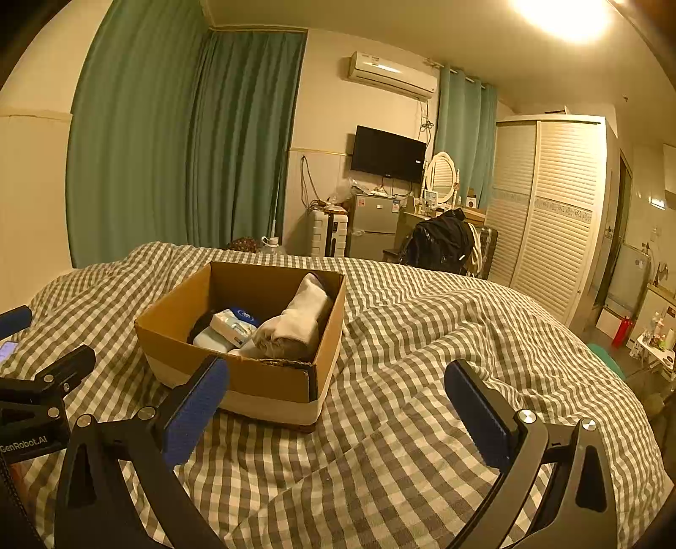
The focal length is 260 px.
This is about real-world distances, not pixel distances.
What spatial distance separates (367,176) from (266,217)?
1.039 metres

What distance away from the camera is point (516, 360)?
13.63 inches

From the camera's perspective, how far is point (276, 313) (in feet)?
1.324

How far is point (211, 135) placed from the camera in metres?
1.894

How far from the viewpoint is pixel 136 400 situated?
22.2 centimetres

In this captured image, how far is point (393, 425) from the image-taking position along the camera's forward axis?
201 mm

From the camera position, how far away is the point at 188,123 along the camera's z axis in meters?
1.714

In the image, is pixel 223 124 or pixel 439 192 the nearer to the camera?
pixel 223 124

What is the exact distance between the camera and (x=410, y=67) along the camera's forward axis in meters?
1.984

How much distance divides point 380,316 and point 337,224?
5.446ft

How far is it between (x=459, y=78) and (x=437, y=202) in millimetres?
1612

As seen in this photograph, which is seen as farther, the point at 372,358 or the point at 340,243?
the point at 340,243

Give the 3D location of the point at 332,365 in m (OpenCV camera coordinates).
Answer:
(-0.006, 0.098, 0.299)

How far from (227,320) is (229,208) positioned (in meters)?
2.224

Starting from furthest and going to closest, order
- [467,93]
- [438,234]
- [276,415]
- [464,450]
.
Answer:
[467,93]
[438,234]
[276,415]
[464,450]

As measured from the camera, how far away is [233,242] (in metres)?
2.273

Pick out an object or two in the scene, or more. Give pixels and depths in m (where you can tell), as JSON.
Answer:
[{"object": "wardrobe", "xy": [549, 211], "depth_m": 1.811}, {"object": "sock", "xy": [296, 321], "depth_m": 0.288}, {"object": "checked bed cover", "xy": [423, 380]}, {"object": "black bag", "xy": [444, 245], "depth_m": 1.426}]

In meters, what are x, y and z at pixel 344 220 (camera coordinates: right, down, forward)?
(0.051, -0.493, 2.004)
